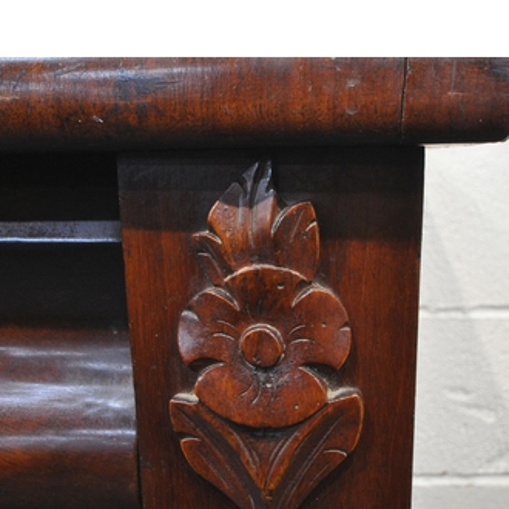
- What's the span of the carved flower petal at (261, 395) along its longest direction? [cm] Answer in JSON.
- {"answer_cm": 8.0}
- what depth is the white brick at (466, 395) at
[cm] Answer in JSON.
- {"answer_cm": 104.5}
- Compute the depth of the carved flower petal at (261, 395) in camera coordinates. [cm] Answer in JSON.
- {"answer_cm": 53.3}
